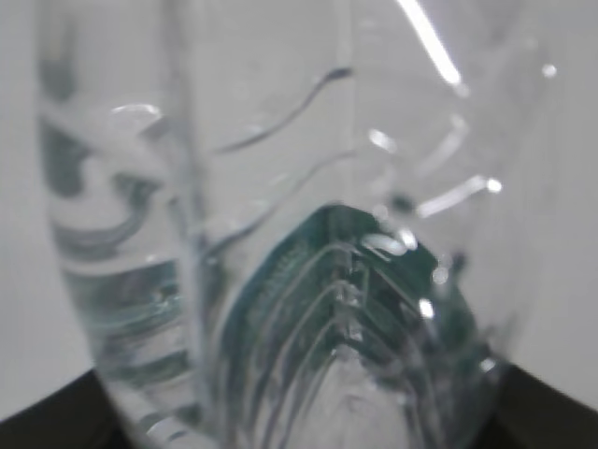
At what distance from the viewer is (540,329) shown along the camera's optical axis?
0.926 ft

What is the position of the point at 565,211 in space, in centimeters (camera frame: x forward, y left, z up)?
(28.1, -16.1, -0.3)

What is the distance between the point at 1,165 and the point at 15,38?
0.219 ft

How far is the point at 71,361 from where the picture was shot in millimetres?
306

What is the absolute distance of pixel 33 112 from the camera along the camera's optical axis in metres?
0.258

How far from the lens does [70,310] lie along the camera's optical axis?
0.986ft

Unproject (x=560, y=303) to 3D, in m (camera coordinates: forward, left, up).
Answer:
(0.281, -0.157, -0.058)

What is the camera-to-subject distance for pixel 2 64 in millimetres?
236

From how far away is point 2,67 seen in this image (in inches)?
9.32

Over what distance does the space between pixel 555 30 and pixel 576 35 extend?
0.042 feet

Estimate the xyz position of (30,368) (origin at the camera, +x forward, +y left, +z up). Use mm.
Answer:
(272, 159, -94)

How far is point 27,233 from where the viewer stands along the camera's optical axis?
26.2cm

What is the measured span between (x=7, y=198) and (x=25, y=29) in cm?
9.1

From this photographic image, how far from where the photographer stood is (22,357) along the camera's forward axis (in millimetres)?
266

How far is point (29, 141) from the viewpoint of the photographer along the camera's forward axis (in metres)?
0.257

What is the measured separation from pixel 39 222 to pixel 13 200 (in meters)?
0.022

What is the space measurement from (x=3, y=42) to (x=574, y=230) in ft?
1.096

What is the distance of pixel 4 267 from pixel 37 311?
0.128ft
